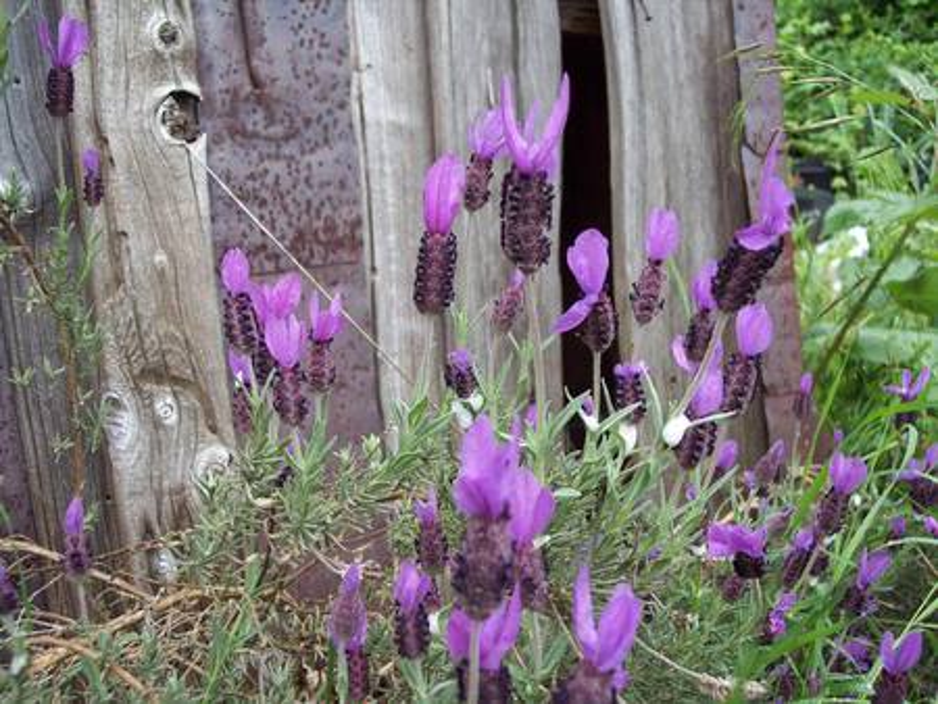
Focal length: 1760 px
greater camera distance (the lavender flower spike @ column 593, row 290, the lavender flower @ column 484, row 519) ... the lavender flower spike
depth at the lavender bud @ column 526, row 219 ... 47.1cm
the purple bract petal @ column 442, row 194 depth ... 49.3cm
depth of the surface at column 40, row 446 ... 69.8cm
